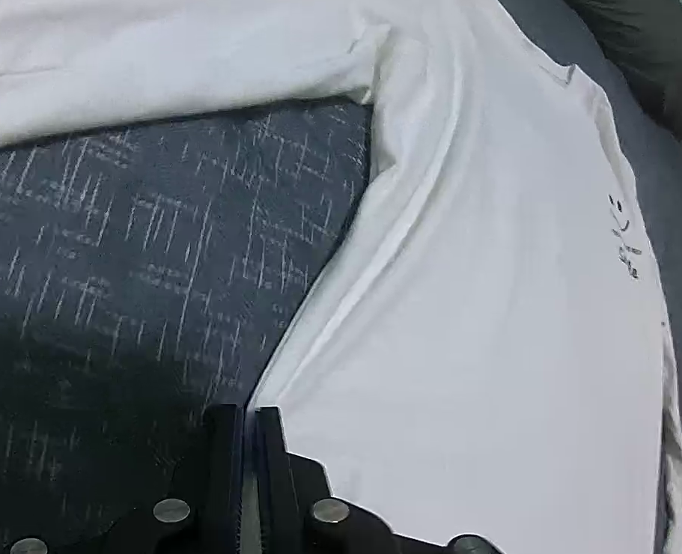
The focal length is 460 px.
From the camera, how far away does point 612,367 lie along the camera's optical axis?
0.28 m

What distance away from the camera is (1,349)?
8.1cm

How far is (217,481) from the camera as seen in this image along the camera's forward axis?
82mm

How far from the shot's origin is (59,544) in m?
0.08

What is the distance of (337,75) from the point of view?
16.5 cm

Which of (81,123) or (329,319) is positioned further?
(329,319)

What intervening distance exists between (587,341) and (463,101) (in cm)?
15.9

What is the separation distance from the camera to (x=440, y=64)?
0.732ft

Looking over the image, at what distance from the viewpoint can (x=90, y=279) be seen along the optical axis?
0.320 feet

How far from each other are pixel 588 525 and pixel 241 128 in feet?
0.94

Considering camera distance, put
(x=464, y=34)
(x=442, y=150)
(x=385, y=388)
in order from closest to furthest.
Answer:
(x=385, y=388)
(x=442, y=150)
(x=464, y=34)

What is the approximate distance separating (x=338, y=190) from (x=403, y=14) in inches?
5.05

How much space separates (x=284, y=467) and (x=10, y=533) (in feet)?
0.21

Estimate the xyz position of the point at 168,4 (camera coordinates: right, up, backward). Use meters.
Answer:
(-0.052, 0.092, -0.128)

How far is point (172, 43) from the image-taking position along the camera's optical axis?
126 millimetres

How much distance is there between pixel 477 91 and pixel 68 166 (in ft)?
0.73

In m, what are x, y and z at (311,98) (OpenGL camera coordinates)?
(-0.009, 0.065, -0.161)

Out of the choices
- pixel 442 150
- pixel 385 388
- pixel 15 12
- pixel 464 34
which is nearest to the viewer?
pixel 15 12

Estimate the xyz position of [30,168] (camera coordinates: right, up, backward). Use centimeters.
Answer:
(-7.6, 2.9, -9.5)

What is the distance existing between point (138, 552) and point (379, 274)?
0.380 feet

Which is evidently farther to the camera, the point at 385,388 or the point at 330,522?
the point at 385,388

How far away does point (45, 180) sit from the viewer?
0.10 metres
